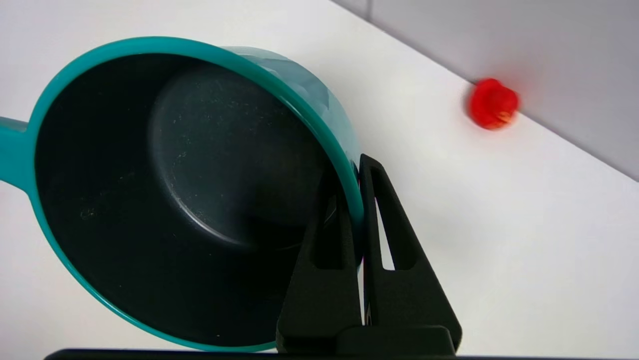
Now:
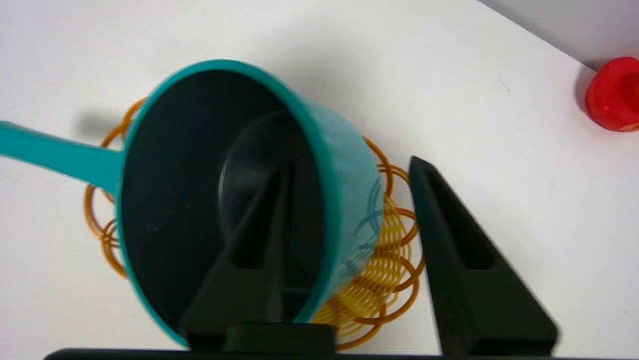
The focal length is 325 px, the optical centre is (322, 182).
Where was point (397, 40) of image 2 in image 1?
[336, 69]
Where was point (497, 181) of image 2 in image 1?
[404, 166]
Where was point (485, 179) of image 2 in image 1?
[396, 165]
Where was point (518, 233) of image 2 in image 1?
[417, 201]
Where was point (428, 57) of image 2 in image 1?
[358, 80]
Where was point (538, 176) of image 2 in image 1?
[433, 161]
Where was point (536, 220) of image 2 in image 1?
[430, 191]
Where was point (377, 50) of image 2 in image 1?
[321, 77]
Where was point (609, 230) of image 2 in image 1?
[480, 196]
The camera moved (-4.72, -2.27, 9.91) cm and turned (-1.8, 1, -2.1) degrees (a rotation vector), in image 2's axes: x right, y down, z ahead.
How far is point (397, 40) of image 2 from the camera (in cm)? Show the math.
Match in image 1: (336, 69)
Lens distortion: small
Without the rotation = (336, 69) rotated by (1.8, -1, 2.1) degrees = (335, 58)
Disparity in x = 335 - 397 = -62 px
Pixels from centre = 335 - 322 = 13 px
Depth = (focal length * move right - pixels from centre * move ahead) / disparity = (325 * (-4.72) - 13 * 9.91) / (-62) = (-1534 - 128.83) / (-62) = -1662.83 / (-62) = 26.8 cm
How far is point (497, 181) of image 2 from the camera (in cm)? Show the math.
Match in image 1: (404, 166)
Lens distortion: small
Without the rotation = (404, 166) rotated by (1.8, -1, 2.1) degrees = (399, 159)
Disparity in x = 399 - 497 = -98 px
Pixels from centre = 399 - 322 = 77 px
Depth = (focal length * move right - pixels from centre * move ahead) / disparity = (325 * (-4.72) - 77 * 9.91) / (-98) = (-1534 - 763.07) / (-98) = -2297.07 / (-98) = 23.4 cm
